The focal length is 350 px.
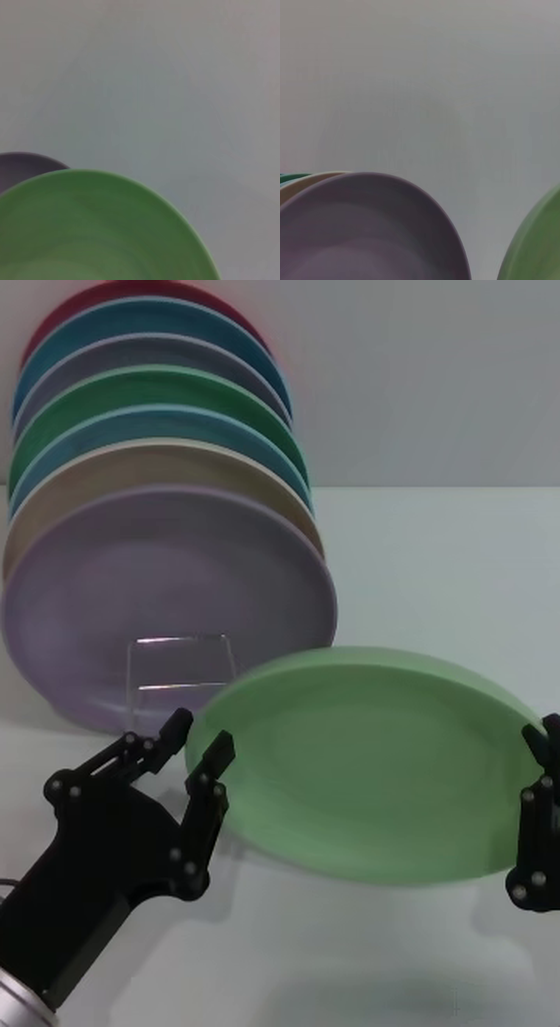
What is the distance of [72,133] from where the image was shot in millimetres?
604

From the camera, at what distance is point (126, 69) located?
635 mm

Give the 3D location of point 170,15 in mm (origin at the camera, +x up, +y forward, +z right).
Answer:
(229, 657, 56)

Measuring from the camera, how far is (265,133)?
0.573 m

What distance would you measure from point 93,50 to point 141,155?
22.3cm

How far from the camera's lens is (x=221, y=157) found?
0.569 metres

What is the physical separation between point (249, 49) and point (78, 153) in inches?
13.64

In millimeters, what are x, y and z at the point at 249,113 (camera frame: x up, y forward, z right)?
(44, 586, 180)

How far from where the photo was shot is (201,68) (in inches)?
24.41

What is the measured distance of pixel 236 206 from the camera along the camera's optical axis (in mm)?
543

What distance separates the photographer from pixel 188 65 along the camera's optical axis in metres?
0.624

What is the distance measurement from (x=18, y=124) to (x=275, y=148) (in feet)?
1.403

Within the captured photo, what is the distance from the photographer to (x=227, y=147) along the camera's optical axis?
57.3cm

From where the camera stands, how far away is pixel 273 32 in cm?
62.4

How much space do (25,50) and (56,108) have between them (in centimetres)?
13.3

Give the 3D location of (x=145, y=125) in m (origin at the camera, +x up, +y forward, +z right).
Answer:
(0.025, 0.598, 0.009)

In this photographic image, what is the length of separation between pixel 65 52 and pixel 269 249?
0.476 meters

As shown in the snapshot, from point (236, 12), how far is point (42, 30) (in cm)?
35.7
